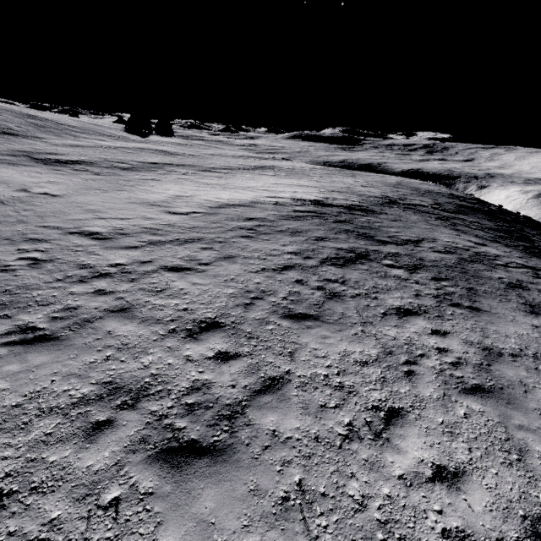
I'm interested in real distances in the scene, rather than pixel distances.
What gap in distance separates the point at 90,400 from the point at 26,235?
350 inches

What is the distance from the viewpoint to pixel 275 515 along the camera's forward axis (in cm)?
338

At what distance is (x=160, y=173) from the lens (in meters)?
25.1

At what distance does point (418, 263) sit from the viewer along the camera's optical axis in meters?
12.0

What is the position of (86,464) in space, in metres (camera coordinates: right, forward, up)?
(-2.48, 3.65, -2.62)

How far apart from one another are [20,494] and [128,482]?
1.21 metres

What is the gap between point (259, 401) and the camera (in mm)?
4758

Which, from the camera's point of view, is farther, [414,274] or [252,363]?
[414,274]

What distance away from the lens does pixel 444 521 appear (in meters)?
3.49

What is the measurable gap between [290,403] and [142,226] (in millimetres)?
10346

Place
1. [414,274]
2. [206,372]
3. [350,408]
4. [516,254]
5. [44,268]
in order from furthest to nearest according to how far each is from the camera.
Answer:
[516,254] > [414,274] > [44,268] > [206,372] > [350,408]

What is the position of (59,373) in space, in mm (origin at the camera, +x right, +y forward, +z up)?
(-3804, 4879, -1852)

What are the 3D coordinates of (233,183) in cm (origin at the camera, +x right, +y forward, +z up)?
(-326, 2402, 769)

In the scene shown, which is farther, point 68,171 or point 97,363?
point 68,171

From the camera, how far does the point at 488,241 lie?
18609 millimetres

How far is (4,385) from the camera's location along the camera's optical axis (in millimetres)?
4562

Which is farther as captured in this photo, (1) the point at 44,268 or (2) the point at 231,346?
(1) the point at 44,268

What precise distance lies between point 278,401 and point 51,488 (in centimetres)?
324

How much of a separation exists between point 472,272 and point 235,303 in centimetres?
1110

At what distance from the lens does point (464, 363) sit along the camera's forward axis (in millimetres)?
6363

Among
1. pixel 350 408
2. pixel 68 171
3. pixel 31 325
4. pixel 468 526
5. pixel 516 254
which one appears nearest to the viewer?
pixel 468 526

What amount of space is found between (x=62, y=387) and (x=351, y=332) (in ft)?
19.9

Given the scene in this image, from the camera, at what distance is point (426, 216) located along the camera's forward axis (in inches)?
850
